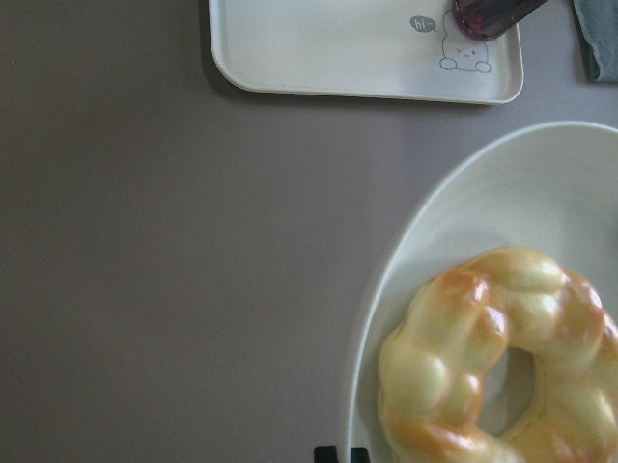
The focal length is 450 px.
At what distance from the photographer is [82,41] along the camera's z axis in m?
0.328

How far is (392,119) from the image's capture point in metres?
0.405

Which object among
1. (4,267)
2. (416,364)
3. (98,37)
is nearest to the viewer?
(416,364)

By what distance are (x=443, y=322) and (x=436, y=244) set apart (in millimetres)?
28

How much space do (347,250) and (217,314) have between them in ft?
0.387

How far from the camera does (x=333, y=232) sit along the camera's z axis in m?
0.375

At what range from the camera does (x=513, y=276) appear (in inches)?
6.28

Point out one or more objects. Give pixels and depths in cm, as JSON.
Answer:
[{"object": "donut", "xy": [497, 358], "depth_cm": 15.1}, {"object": "cream tray", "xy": [338, 47], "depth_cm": 39.1}, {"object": "plate", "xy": [454, 193], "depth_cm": 15.7}]

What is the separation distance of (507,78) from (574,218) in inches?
12.48

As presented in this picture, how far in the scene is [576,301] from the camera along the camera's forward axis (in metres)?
0.166

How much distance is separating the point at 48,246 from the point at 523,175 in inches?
11.61

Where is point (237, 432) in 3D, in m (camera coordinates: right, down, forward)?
(-0.054, 0.147, 0.333)

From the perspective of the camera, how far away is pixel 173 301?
329 mm

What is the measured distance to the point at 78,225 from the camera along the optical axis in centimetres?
31.4

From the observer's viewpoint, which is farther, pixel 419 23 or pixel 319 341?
pixel 419 23

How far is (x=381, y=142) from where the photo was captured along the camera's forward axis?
0.399 m

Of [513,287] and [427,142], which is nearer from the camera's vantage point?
[513,287]

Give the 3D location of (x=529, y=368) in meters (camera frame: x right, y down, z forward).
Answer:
(0.085, 0.052, 0.174)
